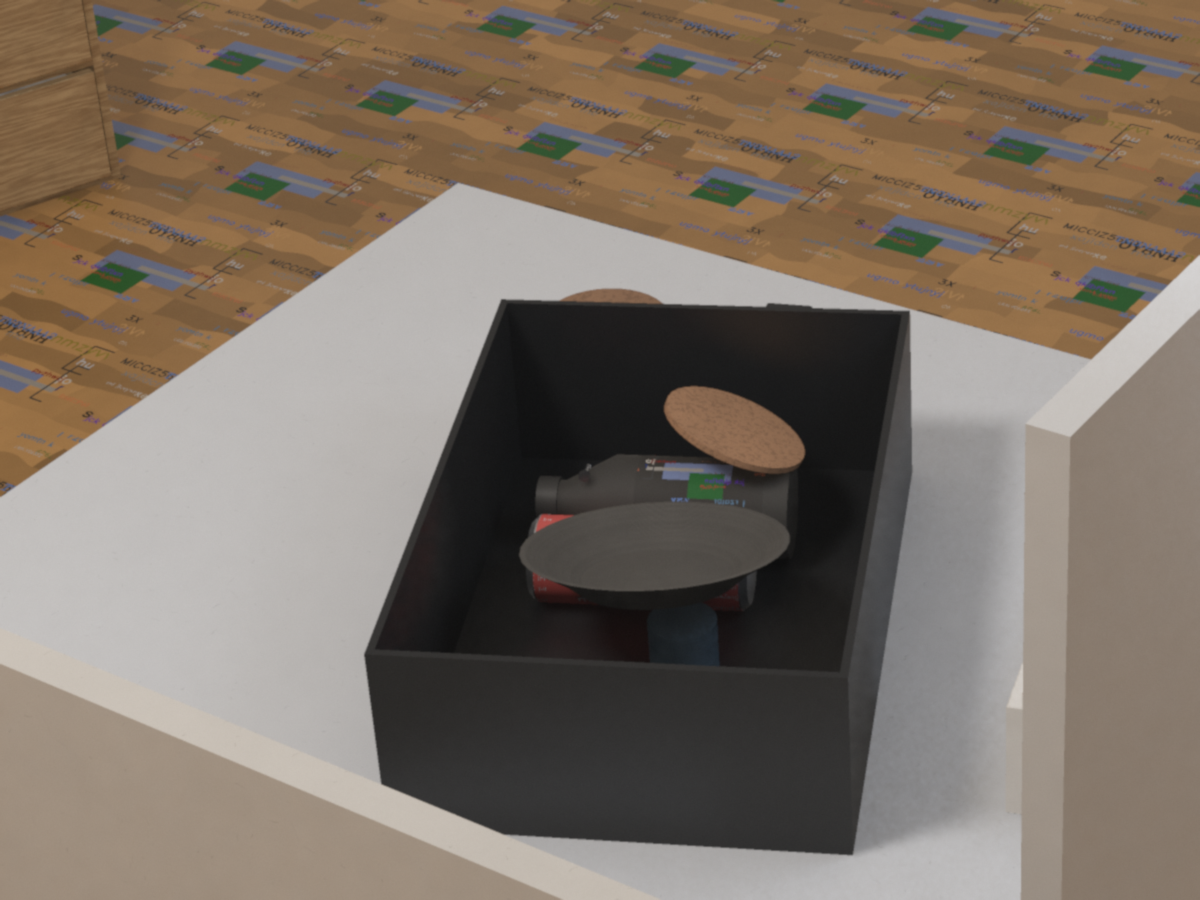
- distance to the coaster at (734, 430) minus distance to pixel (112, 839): 0.5 m
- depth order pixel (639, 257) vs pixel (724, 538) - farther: pixel (639, 257)
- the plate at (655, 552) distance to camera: 1.8 m
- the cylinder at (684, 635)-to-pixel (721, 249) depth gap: 1.7 m
